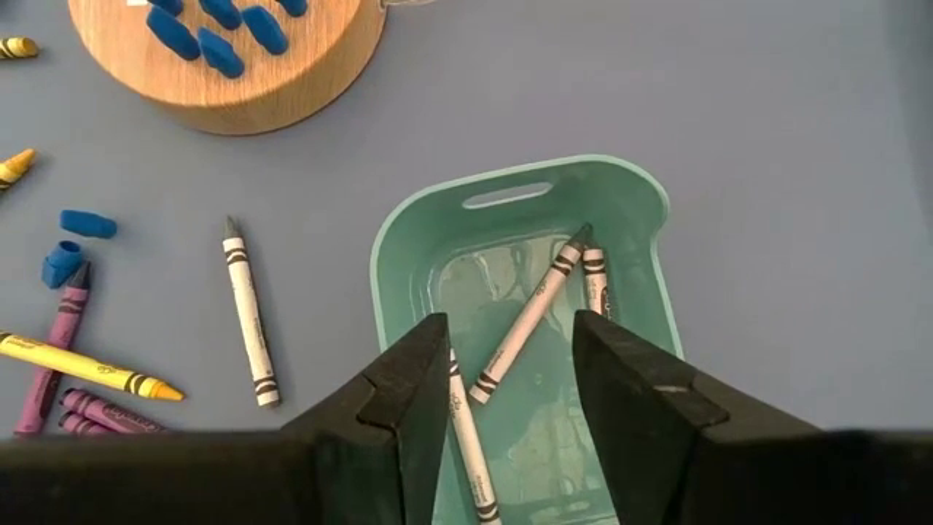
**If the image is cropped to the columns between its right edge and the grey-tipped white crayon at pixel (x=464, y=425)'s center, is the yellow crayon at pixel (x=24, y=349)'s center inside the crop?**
No.

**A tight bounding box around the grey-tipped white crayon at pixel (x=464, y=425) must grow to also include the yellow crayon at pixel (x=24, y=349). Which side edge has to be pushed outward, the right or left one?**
Left.

